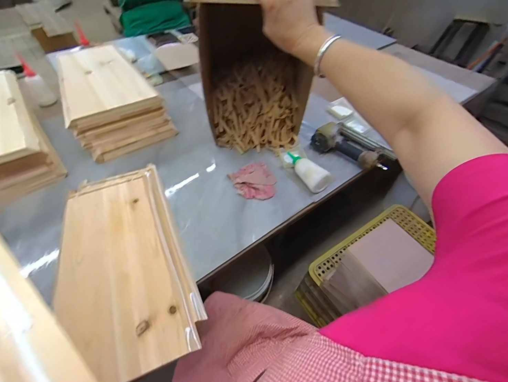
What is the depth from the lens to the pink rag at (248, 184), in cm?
67.9
